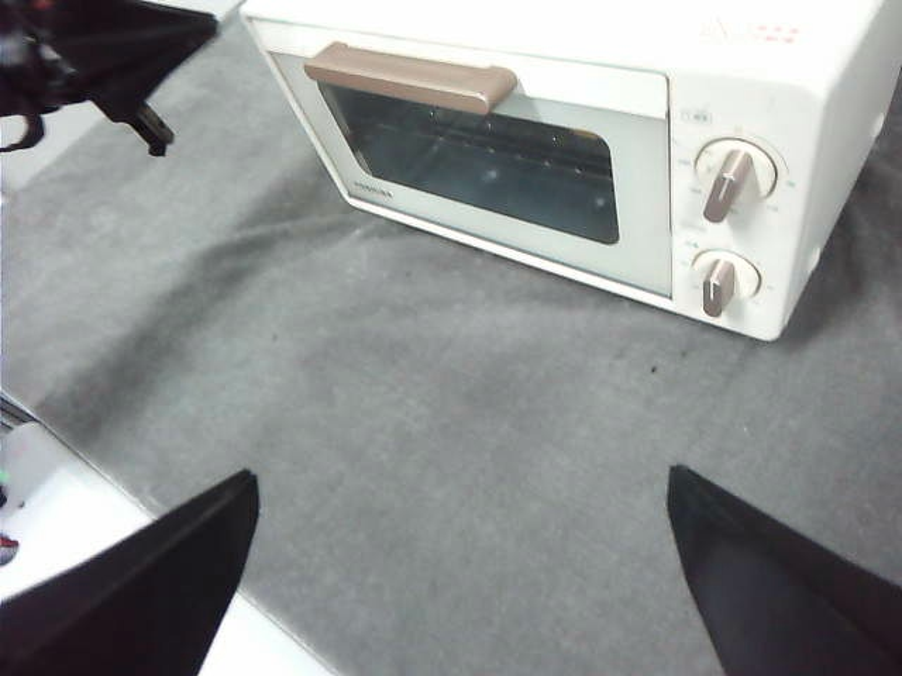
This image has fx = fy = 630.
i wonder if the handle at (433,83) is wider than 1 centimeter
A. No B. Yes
B. Yes
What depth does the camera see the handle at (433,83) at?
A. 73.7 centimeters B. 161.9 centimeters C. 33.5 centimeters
C. 33.5 centimeters
